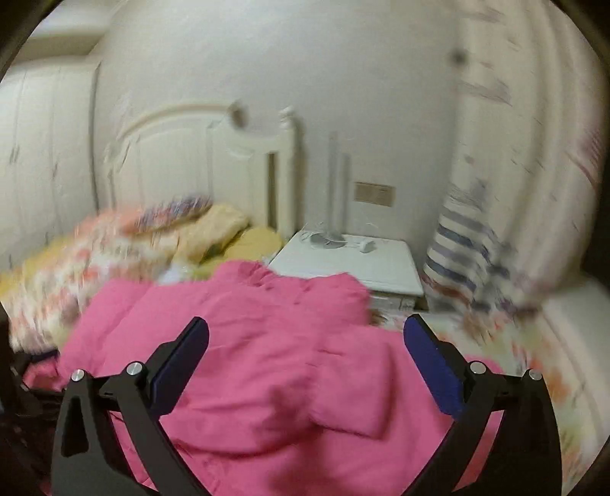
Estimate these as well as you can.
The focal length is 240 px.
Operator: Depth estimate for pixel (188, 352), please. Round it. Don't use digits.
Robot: Eight centimetres
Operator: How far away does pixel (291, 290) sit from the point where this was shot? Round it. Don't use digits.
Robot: Thirty-six centimetres
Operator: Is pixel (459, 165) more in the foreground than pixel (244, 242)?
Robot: Yes
